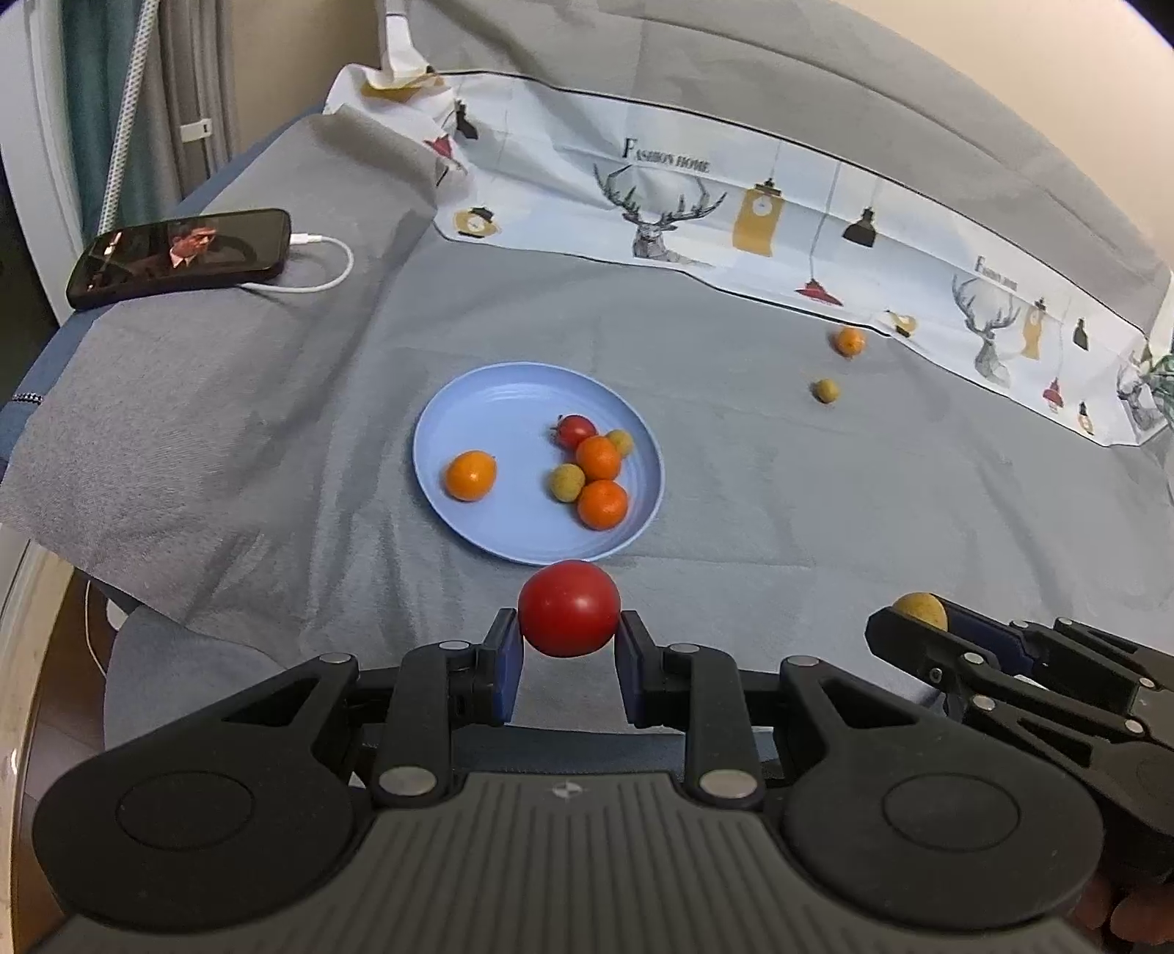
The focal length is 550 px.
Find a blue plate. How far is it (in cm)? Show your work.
Position in the image: (503, 412)
Endpoints: (414, 464), (662, 464)
Size in pixels = 662 - 414 = 248 px
Real size ≈ 19.1 cm
Distance from the camera = focal length × real size / size in pixels = 550 × 19.1 / 248 = 42.4 cm
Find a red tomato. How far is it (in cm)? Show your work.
Position in the image: (569, 607)
Endpoints: (518, 609), (619, 609)
Size in pixels = 619 - 518 = 101 px
Real size ≈ 2.6 cm
Distance from the camera = focal length × real size / size in pixels = 550 × 2.6 / 101 = 14.2 cm
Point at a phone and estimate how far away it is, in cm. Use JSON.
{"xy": [221, 249], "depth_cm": 26.7}
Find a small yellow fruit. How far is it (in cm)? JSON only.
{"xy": [569, 481], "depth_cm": 40.0}
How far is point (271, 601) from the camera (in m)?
0.290
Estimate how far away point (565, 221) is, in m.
0.654
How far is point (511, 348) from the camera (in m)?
0.501
